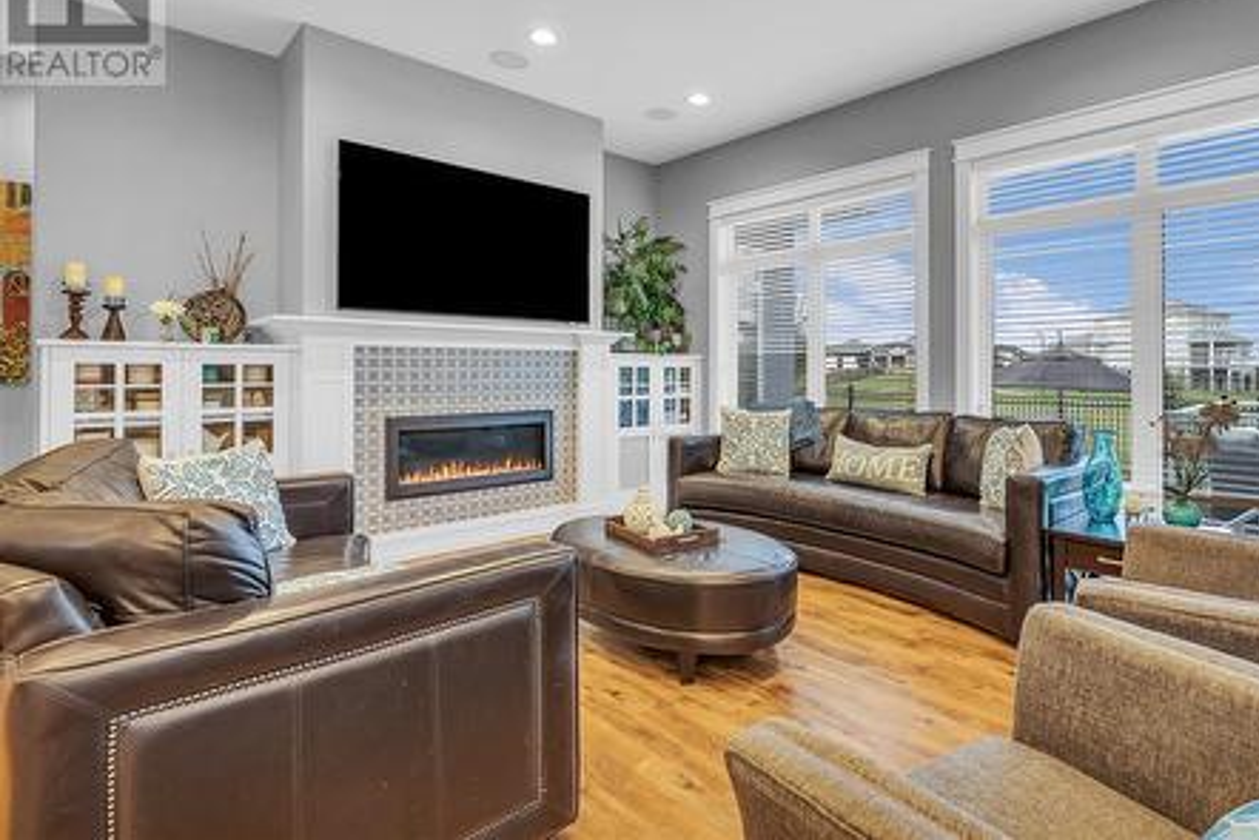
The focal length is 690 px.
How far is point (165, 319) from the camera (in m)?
3.664
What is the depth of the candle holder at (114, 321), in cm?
351.9
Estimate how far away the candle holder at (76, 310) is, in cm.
343.9
